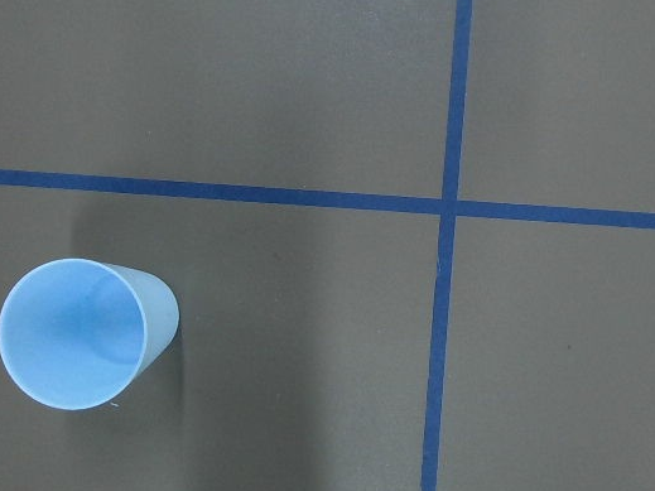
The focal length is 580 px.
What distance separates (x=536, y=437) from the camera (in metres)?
0.369

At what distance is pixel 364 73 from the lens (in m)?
0.372

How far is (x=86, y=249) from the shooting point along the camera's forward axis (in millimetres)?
389

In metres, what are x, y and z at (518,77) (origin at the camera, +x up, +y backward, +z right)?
(0.107, -0.365, 0.122)

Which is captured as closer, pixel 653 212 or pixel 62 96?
pixel 653 212

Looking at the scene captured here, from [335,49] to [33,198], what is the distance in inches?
8.63

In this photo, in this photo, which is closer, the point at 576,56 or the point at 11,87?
the point at 576,56

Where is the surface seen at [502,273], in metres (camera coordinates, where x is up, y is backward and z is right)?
(-0.018, -0.369, 0.113)

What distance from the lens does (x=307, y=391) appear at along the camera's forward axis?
14.93 inches

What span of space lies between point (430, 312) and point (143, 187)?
0.667 ft

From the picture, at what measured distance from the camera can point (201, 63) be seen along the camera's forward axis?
0.380 m

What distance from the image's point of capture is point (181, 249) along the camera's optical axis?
384mm

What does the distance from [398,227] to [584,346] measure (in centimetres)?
14.2

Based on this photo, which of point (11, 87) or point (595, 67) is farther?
point (11, 87)

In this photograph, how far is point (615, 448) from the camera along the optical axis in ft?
1.200

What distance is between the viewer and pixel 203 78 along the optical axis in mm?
380

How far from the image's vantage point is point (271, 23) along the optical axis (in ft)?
1.233

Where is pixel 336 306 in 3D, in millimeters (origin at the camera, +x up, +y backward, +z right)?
(-39, -377, 6)

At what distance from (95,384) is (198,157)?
5.93 inches

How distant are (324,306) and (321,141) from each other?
10.6 cm

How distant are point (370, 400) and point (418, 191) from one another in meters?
0.139
